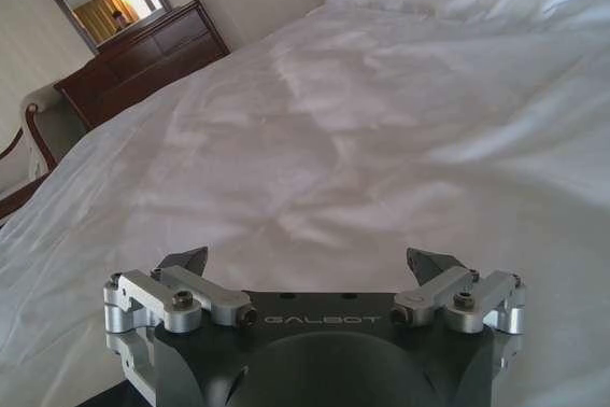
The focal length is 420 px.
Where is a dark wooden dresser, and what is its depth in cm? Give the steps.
Location: (153, 56)
Opposite edges: (70, 102), (212, 24)
Size in the image = √((212 - 70)² + (102 - 24)²) = 162 px
Actual size ≈ 113.6 cm
Depth = focal length · actual size / size in the image = 420 · 113.6 / 162 = 294.5 cm
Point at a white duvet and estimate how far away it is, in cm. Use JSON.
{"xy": [447, 110], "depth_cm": 39.7}
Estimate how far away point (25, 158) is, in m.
3.31
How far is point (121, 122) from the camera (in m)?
1.33
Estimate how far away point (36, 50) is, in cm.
319.2
